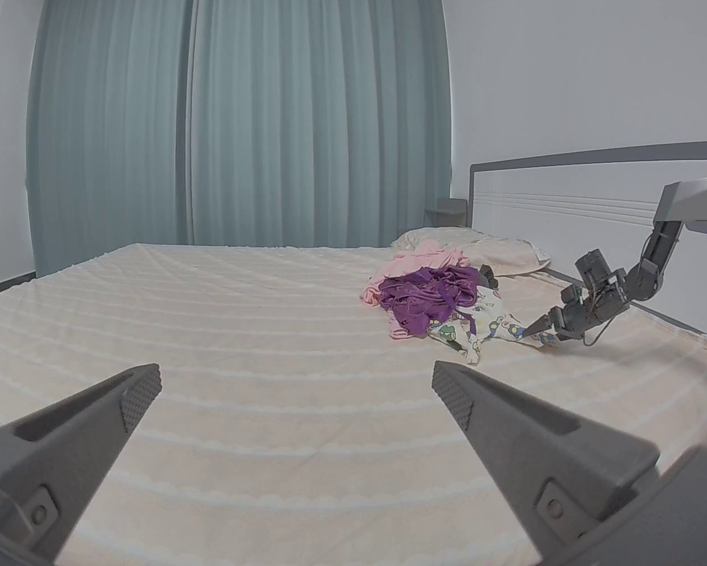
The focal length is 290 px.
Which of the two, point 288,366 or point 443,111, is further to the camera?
point 443,111

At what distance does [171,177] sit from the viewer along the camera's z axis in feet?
4.955

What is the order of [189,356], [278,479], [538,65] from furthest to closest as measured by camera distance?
[538,65]
[189,356]
[278,479]

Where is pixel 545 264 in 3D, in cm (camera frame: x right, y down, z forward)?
(73.9, -4.4, 104.3)

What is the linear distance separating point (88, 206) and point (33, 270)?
35.31 inches

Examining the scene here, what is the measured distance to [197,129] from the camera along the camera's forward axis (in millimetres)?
1454

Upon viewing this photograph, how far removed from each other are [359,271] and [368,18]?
1.670 m

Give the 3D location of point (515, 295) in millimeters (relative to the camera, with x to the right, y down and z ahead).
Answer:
(518, 54, 900)

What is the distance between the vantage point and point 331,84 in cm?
151.0

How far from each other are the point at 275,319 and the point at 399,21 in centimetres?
201.8

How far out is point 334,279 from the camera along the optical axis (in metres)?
1.009

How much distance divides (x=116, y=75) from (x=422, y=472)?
247.0 cm

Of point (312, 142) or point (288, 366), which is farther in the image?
point (312, 142)

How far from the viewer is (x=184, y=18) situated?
3.893ft

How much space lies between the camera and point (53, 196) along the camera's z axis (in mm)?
1373

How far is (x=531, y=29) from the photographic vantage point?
2.793 ft

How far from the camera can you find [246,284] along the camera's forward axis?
0.894 meters

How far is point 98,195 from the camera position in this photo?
4.755 ft

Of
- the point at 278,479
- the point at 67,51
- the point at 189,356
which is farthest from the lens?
the point at 67,51

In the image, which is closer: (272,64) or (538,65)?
(538,65)

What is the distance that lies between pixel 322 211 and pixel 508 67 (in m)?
1.286

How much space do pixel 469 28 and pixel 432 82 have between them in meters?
0.435

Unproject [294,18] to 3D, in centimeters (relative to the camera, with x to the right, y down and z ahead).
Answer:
(-30.3, -166.1, 133.2)
